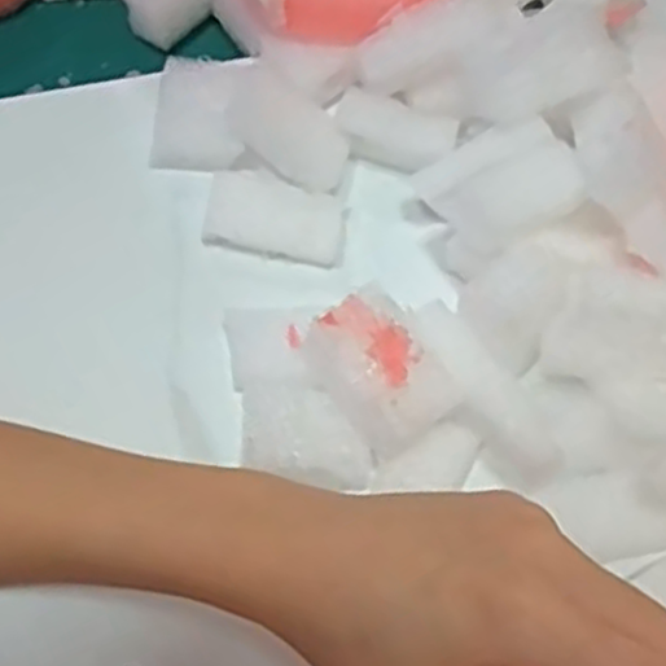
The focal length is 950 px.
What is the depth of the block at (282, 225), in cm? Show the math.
Edge pixels: (207, 199), (345, 233)
Real span ≈ 5.6 cm
Apparent span = √((345 - 207)² + (233 - 199)²) = 142 px
Depth = focal length × real span / apparent span = 950 × 5.6 / 142 = 37.5 cm
